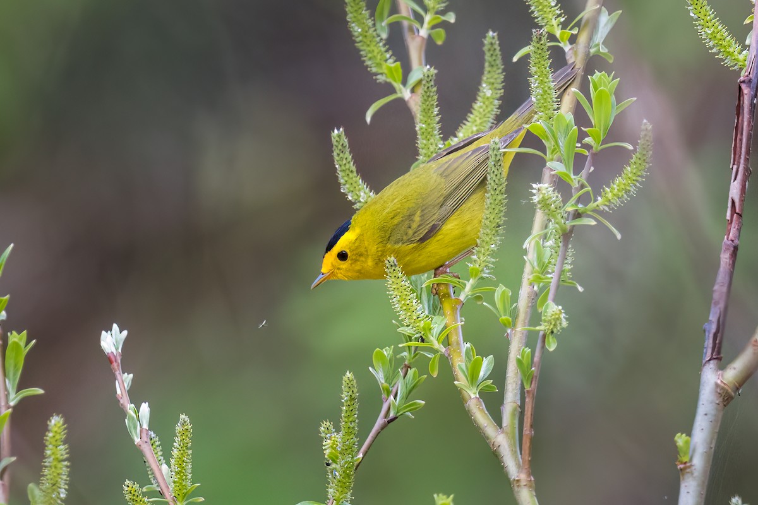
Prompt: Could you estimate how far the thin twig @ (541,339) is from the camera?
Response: 33.2cm

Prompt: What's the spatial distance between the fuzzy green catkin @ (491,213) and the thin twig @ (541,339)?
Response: 4.5cm

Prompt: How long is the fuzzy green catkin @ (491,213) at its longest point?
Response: 4.4cm

